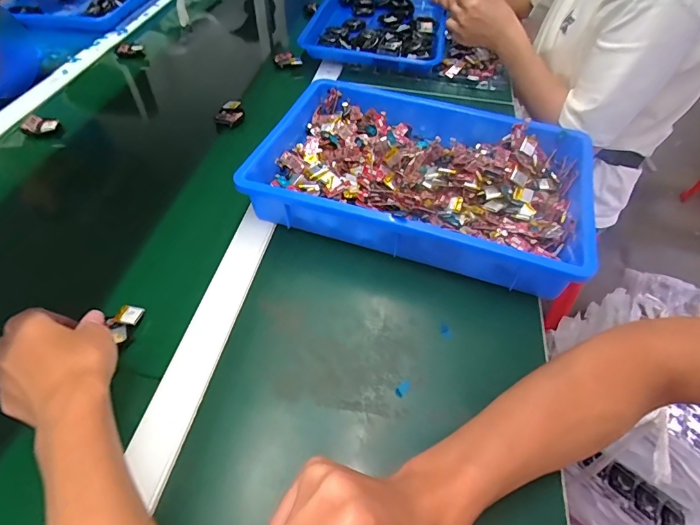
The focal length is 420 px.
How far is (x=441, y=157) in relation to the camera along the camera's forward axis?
1.779 ft

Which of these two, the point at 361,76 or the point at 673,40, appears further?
the point at 361,76

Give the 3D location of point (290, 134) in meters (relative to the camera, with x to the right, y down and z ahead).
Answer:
(-0.079, -0.171, 0.560)

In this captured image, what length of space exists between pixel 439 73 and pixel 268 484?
679 mm

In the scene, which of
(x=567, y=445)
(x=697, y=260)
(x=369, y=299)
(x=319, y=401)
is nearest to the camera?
(x=567, y=445)

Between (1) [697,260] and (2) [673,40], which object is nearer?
(2) [673,40]

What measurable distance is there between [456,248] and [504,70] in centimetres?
48.3

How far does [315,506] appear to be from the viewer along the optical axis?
0.229 m

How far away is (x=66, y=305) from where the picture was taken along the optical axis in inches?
51.24

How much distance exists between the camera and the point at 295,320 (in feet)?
1.339

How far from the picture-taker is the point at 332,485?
236 mm

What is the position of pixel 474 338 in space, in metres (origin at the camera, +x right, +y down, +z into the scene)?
(0.120, 0.073, 0.403)

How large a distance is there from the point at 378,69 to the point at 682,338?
59.6cm

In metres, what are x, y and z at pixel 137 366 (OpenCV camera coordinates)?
(-0.193, 0.094, 0.381)

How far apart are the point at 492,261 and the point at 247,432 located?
10.67 inches

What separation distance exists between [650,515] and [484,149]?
63.8 centimetres

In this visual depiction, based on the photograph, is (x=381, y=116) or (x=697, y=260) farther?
(x=697, y=260)

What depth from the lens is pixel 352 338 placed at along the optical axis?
401 millimetres

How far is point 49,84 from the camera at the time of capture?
693 mm

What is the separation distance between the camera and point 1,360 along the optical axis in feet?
0.985

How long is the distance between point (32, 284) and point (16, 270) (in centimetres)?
5.4

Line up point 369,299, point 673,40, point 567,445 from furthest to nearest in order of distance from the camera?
point 673,40, point 369,299, point 567,445

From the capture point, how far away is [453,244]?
1.328 ft
